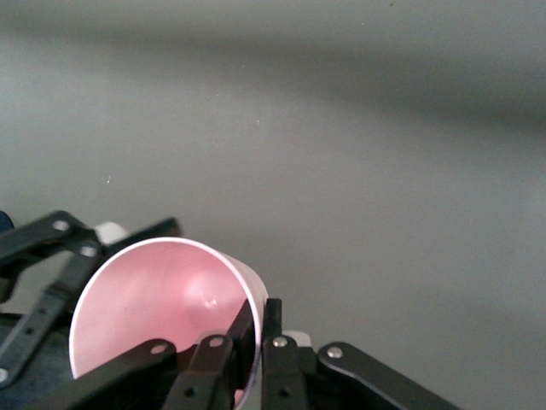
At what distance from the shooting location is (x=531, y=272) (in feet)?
1.56

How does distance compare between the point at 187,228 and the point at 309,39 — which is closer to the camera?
the point at 309,39

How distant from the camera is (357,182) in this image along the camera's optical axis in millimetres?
555

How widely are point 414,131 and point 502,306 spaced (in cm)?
29.7

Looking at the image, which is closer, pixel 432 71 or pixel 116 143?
pixel 432 71

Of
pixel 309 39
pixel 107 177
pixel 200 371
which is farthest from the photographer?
pixel 107 177

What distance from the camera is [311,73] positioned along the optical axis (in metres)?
0.57

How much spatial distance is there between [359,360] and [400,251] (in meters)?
0.47

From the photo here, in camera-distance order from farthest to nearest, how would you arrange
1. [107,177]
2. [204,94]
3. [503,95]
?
1. [107,177]
2. [204,94]
3. [503,95]

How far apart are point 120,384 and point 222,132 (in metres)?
0.58

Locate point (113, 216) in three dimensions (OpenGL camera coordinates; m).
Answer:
(-0.369, -0.023, -0.750)

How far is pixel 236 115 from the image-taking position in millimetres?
624

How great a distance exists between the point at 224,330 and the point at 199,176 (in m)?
0.48

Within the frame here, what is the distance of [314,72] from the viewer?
0.57 meters

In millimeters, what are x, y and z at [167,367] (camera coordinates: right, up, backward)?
(-36, -53, -108)

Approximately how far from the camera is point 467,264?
1.657 ft

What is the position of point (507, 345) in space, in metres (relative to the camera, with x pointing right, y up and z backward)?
(0.350, -0.210, -0.494)

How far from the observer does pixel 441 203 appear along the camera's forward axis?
0.51 m

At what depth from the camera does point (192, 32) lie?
0.65 m

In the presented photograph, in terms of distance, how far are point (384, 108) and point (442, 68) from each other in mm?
100

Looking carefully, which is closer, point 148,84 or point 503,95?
point 503,95

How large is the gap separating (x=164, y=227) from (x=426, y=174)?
421 mm

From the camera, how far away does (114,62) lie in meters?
0.72
